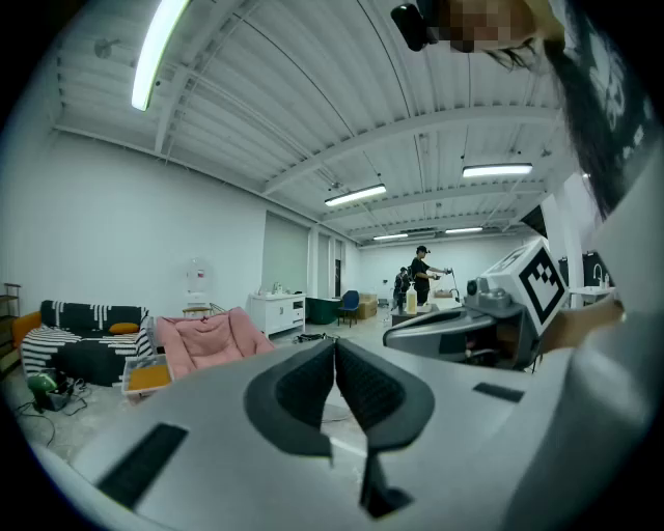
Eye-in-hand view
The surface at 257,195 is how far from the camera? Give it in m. 2.80
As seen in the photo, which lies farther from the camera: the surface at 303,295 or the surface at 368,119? surface at 303,295
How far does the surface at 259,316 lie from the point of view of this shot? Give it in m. 2.38
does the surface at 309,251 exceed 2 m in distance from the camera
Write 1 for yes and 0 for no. 1
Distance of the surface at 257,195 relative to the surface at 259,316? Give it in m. 2.30
